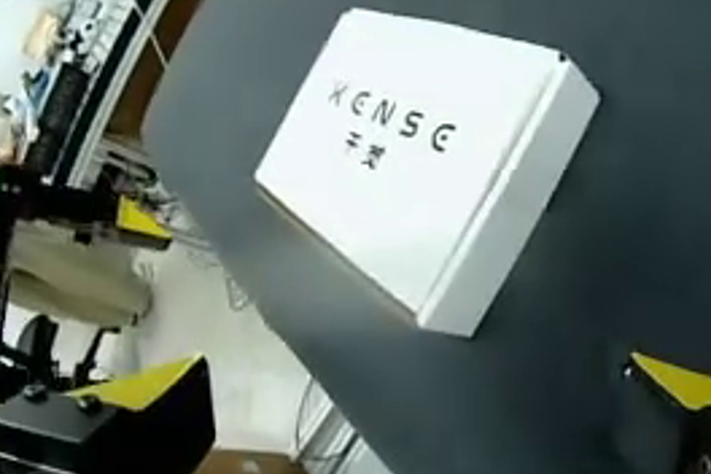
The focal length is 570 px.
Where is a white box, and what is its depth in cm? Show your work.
Location: (429, 136)
Endpoints: (356, 268), (485, 35)
Apparent span = sqrt((485 - 356)^2 + (268 - 35)^2) = 266 px
Real span ≈ 13.4 cm
Distance = focal length * real span / apparent span = 570 * 13.4 / 266 = 28.7 cm
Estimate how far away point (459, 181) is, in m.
0.259
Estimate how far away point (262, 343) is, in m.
1.639
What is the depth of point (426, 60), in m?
0.301
